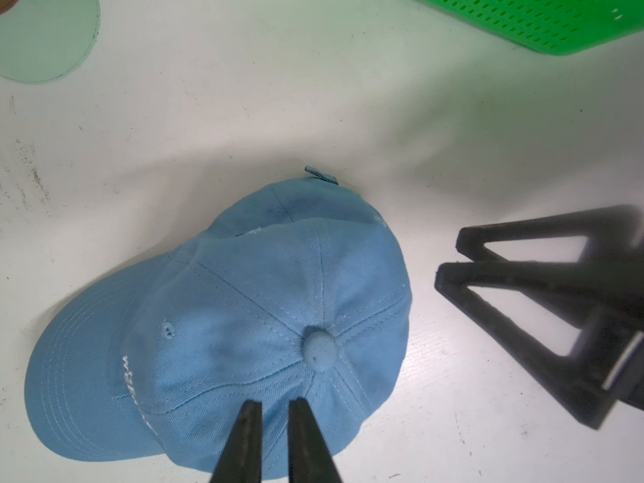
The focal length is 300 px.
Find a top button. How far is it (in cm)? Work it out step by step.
Pixel: (320, 351)
Edge pixels: (304, 337), (334, 362)
Apparent size = sqrt((334 - 304)^2 + (362 - 337)^2) = 39 px
True size: about 1.7 cm
Depth = focal length * true size / apparent size = 300 * 1.7 / 39 = 13.1 cm
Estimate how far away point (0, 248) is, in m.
0.24
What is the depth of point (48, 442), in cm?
23.9
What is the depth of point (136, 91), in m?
0.24
